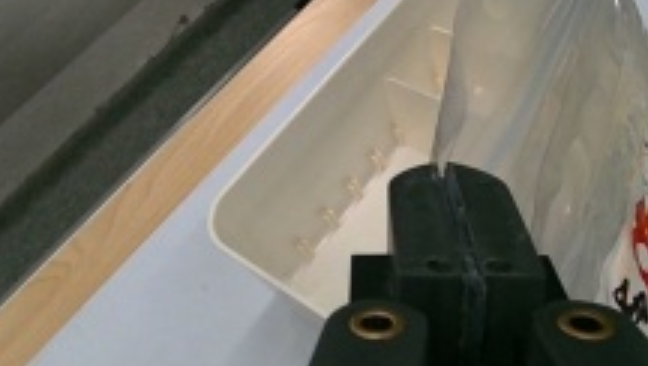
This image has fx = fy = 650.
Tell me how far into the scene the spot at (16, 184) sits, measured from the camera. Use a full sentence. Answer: The camera depth at the spot at (16, 184) is 1.422 m.
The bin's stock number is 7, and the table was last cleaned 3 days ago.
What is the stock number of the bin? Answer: 7
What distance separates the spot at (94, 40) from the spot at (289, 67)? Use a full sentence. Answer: The distance separating the spot at (94, 40) and the spot at (289, 67) is roughly 1.240 m.
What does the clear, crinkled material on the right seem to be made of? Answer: It seems to be made of thin, transparent plastic.
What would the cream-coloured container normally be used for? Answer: Storing or holding items
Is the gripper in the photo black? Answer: Yes, the gripper is black.
